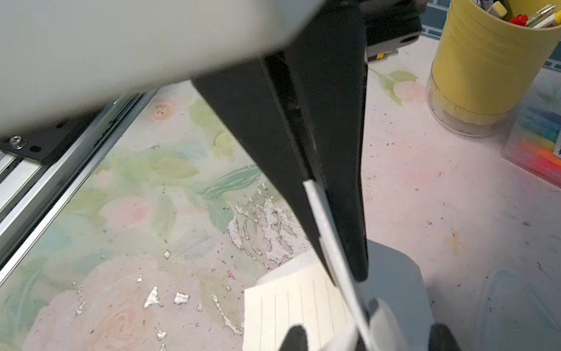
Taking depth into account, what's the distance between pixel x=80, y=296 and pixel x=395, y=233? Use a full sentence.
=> A string stretched from pixel x=80, y=296 to pixel x=395, y=233 would measure 28.5 centimetres.
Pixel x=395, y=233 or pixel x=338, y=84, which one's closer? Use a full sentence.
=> Comparing how far pixel x=338, y=84 and pixel x=395, y=233 are from the camera, the nearer is pixel x=338, y=84.
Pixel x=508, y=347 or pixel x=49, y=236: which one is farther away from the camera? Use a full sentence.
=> Measured from the camera, the farther of pixel x=508, y=347 and pixel x=49, y=236 is pixel x=49, y=236.
